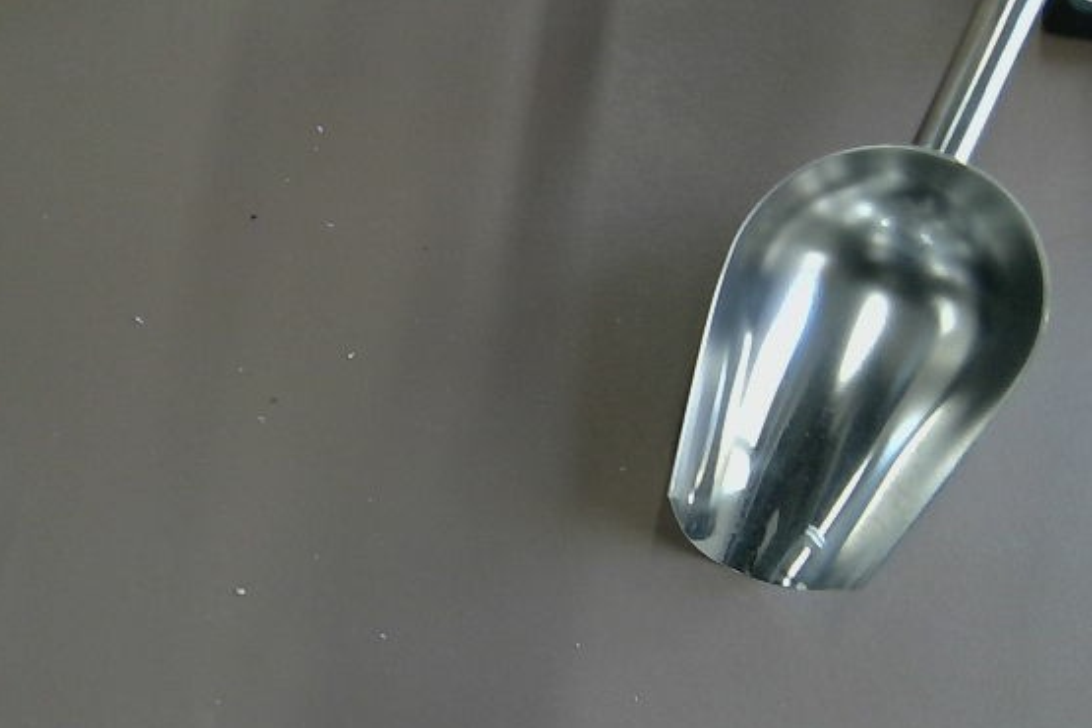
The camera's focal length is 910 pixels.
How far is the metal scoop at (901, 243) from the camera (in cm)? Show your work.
Real span ≈ 8.9 cm
Edges: (799, 171), (1036, 340)
Span in pixels = √((1036 − 799)² + (340 − 171)²) = 291 px
Distance = focal length × real span / span in pixels = 910 × 8.9 / 291 = 27.8 cm
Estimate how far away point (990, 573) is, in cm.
30.9
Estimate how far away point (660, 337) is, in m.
0.33
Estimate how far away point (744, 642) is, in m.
0.31
